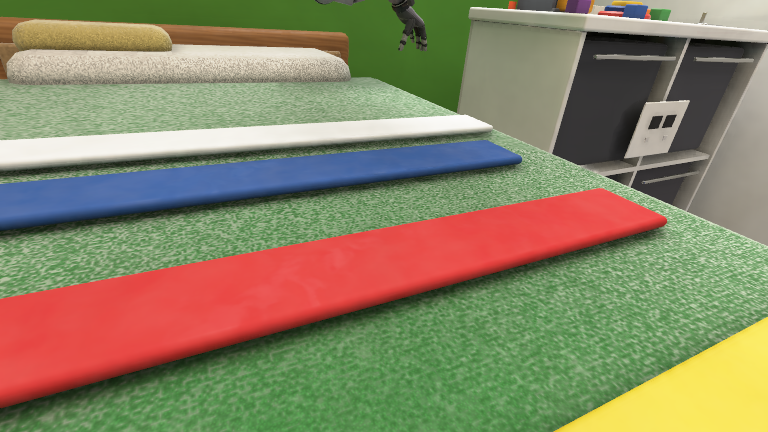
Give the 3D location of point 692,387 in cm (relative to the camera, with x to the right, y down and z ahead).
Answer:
(20.1, 11.2, 25.4)

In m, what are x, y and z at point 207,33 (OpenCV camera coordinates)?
(-0.652, -0.674, 1.439)

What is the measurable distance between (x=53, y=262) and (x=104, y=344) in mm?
160

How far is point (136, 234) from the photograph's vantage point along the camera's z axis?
0.400 m

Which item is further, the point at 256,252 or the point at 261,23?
the point at 261,23

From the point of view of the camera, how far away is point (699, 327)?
1.100 ft

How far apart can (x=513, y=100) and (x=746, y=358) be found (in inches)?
37.55

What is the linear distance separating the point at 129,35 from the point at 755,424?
52.47 inches

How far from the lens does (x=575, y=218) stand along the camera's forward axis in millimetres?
459

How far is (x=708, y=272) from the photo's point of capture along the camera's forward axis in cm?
41.3

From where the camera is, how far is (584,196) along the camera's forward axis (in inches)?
20.40

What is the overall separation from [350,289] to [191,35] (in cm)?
147.7

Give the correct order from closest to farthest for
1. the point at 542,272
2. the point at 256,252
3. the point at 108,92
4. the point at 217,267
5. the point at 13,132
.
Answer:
the point at 217,267 < the point at 256,252 < the point at 542,272 < the point at 13,132 < the point at 108,92

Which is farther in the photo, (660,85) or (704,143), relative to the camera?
(704,143)

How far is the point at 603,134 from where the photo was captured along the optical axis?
117.9cm

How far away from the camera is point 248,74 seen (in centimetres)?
112.4

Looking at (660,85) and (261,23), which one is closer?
(660,85)

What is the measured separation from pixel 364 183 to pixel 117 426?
0.375m

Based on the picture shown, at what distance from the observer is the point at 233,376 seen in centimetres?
26.0

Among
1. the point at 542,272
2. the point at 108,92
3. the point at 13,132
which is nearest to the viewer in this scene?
the point at 542,272

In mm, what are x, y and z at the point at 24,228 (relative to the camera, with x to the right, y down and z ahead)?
(-365, 13, 395)

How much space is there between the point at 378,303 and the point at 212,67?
40.11 inches

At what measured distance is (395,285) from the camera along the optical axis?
0.325 metres
